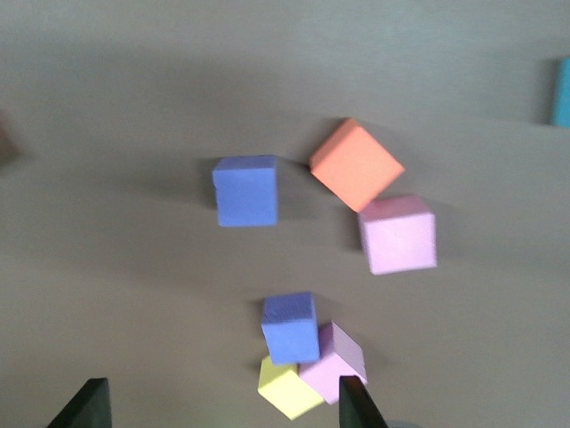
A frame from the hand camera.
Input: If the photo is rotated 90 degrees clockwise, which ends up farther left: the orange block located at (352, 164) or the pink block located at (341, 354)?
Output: the pink block
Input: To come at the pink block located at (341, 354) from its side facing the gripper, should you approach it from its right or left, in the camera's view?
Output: left
